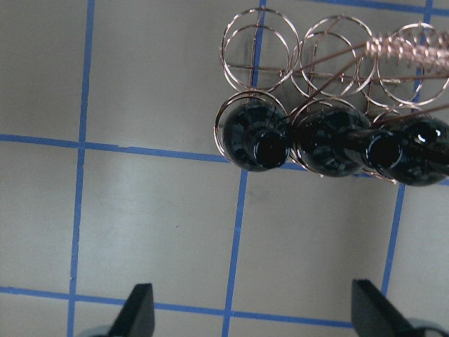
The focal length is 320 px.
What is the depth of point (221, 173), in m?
0.482
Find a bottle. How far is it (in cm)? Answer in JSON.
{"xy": [256, 140], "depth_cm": 23.3}
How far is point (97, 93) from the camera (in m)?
0.470
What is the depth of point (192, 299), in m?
0.504
